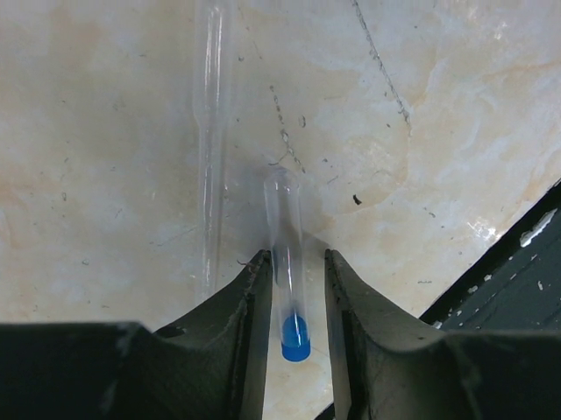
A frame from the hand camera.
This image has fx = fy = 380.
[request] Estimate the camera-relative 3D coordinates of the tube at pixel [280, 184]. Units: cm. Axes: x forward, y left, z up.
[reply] 14.0, 0.7, 1.0
